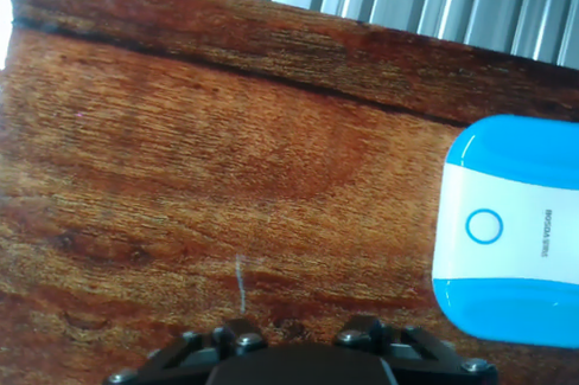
The button has a width of 0.03 meters.
